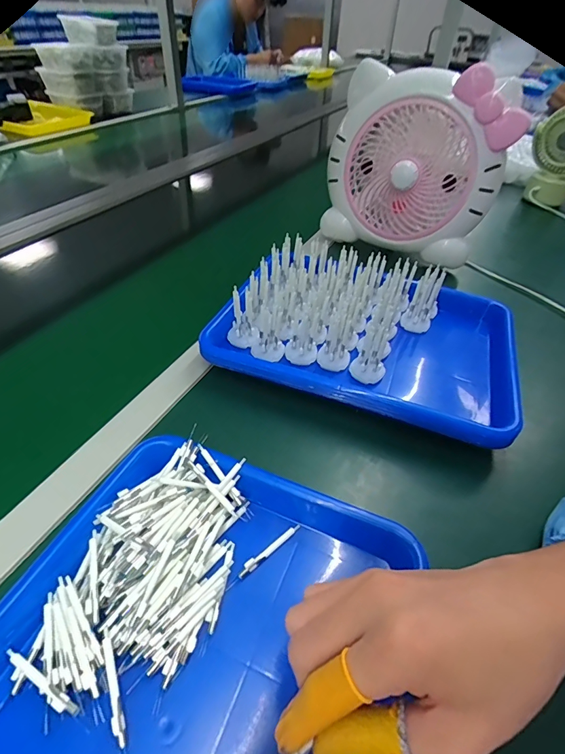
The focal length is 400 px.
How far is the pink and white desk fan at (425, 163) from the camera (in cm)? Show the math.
Opposite edges: (478, 62), (428, 264)
Physical span ≈ 30.9 cm
Span in pixels = √((478 - 428)² + (264 - 62)²) = 208 px
Distance from the camera = focal length × physical span / span in pixels = 400 × 30.9 / 208 = 59.4 cm
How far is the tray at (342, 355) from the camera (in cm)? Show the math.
Opposite edges: (204, 328), (523, 425)
Physical span ≈ 38.0 cm
Span in pixels = √((523 - 204)² + (425 - 328)²) = 333 px
Distance from the camera = focal length × physical span / span in pixels = 400 × 38.0 / 333 = 45.6 cm
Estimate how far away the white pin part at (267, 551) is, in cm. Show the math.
Opposite edges: (238, 576), (297, 525)
Physical span ≈ 5.9 cm
Span in pixels = √((297 - 238)² + (576 - 525)²) = 78 px
Distance from the camera = focal length × physical span / span in pixels = 400 × 5.9 / 78 = 30.3 cm
